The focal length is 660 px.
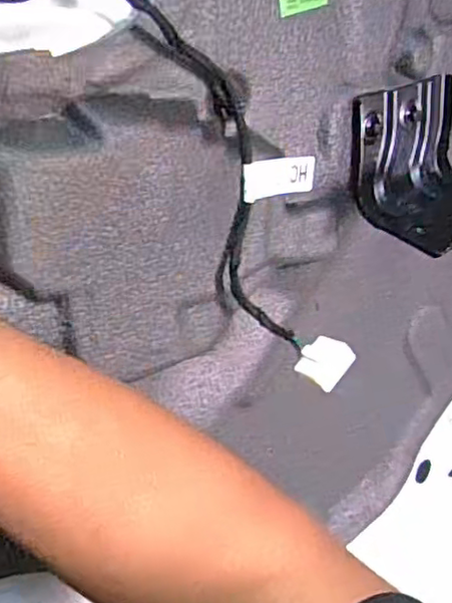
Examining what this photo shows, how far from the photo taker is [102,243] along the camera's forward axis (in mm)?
307

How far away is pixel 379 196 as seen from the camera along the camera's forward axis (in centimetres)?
42.7

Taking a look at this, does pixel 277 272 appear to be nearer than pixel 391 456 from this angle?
Yes

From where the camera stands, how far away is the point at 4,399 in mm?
239

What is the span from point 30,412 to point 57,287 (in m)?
0.072

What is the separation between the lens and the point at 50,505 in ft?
0.830

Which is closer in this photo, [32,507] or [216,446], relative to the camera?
[32,507]

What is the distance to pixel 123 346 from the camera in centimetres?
33.7

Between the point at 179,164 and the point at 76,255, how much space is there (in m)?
0.066

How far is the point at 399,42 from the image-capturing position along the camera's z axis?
0.399m

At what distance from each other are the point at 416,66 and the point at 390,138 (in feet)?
0.160

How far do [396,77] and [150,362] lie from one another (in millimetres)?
235

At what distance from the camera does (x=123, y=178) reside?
0.299 m

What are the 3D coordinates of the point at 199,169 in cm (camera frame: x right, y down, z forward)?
(-1.3, -6.6, 32.8)

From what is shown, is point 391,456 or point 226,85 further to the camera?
point 391,456

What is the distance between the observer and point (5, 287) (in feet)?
0.956

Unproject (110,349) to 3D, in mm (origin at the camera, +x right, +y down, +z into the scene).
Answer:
(-57, 23, 333)

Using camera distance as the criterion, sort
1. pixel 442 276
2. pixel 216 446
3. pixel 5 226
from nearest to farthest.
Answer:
pixel 5 226 → pixel 216 446 → pixel 442 276

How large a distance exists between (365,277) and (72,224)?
252 mm

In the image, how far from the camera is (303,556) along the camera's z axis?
11.75 inches

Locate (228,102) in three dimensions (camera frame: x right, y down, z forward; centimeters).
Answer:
(0.1, -10.4, 34.1)

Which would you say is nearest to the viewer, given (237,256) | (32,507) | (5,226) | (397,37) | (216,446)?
(32,507)

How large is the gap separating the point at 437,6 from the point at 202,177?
0.219 meters
